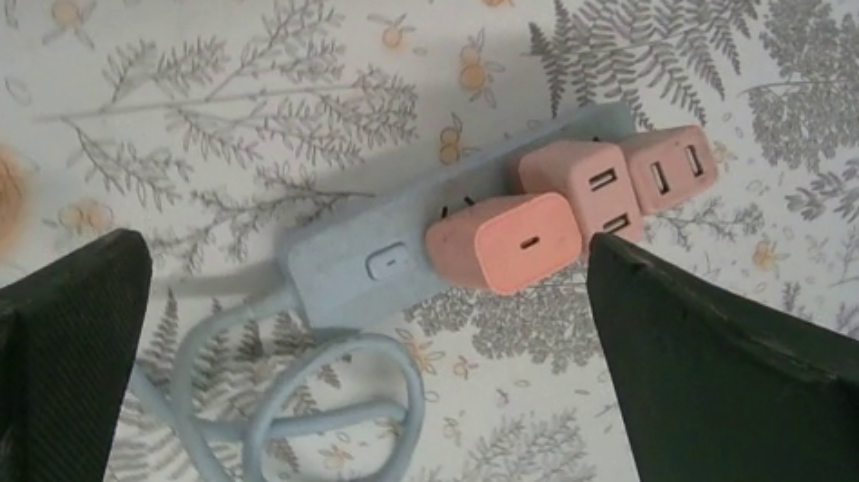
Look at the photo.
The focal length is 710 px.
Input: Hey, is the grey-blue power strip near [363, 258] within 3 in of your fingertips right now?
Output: no
